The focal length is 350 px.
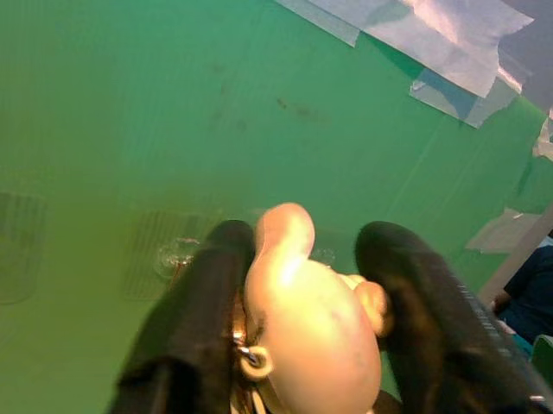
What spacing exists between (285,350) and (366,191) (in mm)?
177

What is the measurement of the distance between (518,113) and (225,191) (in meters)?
0.22

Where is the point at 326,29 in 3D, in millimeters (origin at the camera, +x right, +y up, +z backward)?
(21, 82, -160)

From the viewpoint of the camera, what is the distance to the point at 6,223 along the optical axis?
146 millimetres

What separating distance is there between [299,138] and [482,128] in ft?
0.47

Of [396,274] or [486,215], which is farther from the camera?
[486,215]

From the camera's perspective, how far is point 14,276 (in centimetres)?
15.9

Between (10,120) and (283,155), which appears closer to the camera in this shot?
(10,120)

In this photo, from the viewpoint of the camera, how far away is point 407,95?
0.20 m

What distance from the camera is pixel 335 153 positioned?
200mm

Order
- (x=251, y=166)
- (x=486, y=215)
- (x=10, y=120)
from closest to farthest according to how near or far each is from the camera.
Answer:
(x=10, y=120) < (x=251, y=166) < (x=486, y=215)

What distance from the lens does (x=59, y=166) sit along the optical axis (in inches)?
5.63

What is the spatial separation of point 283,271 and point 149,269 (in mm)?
140

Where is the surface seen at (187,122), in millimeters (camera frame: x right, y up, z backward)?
(-41, 38, -156)

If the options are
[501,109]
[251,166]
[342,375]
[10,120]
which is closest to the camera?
[342,375]

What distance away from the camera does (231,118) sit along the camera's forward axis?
16.3 centimetres

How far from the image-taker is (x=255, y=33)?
0.15 meters

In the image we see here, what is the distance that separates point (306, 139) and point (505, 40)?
5.55 inches

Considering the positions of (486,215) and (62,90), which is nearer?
(62,90)

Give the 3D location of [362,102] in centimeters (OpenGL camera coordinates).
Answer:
(4.5, 5.7, -18.9)

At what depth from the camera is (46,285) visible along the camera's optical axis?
167 mm

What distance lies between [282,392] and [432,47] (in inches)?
7.64

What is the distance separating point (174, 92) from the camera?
147 mm
